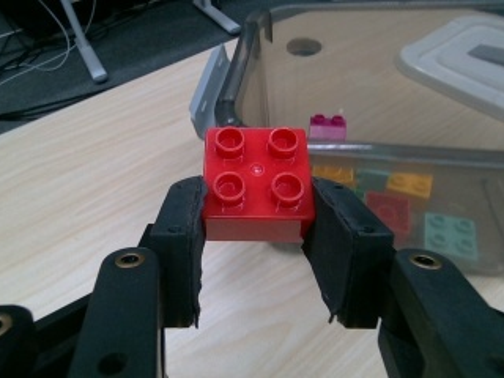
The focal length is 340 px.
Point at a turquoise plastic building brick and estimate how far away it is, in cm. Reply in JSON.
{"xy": [451, 232], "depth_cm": 20.0}
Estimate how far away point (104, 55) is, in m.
1.801
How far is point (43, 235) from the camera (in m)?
0.302
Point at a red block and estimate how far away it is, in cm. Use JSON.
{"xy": [257, 203], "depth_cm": 9.8}
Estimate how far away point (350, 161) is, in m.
0.155
